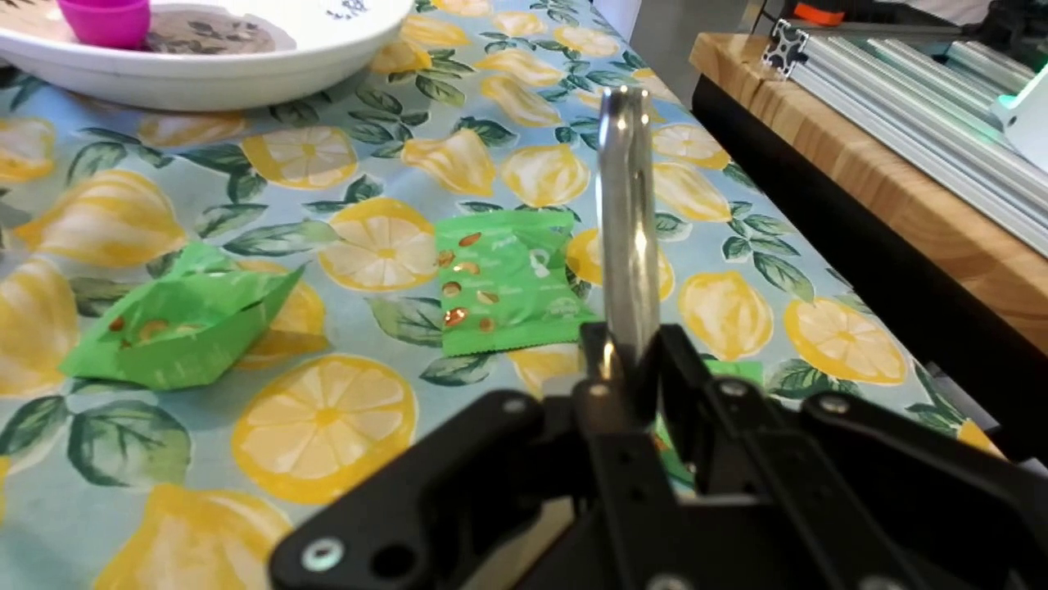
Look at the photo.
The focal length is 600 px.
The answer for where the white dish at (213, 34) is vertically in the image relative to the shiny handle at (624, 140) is up.
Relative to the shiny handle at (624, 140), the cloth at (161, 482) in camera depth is farther.
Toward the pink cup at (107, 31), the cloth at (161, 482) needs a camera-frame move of 15cm left, 26cm up and 19cm forward.
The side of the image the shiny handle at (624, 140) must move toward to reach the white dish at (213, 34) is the left.
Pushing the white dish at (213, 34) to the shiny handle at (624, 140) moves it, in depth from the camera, closer
